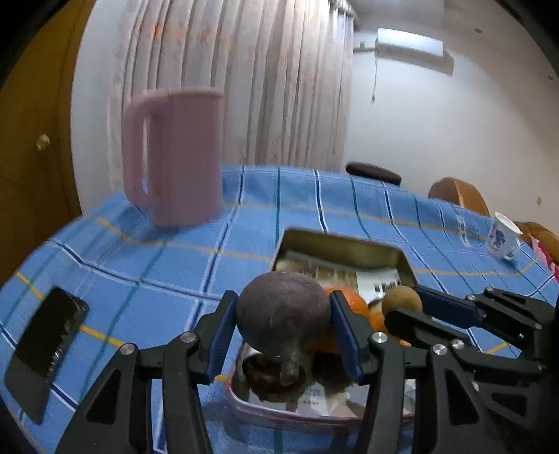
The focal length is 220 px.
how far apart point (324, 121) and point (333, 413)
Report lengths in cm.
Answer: 224.6 cm.
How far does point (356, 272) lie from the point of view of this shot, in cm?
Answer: 25.8 cm.
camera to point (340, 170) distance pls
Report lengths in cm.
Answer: 253.5 cm.
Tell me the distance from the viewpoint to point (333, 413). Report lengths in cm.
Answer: 11.3 cm.
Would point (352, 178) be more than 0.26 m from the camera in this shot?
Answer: Yep.
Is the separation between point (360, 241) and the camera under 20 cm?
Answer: Nope.
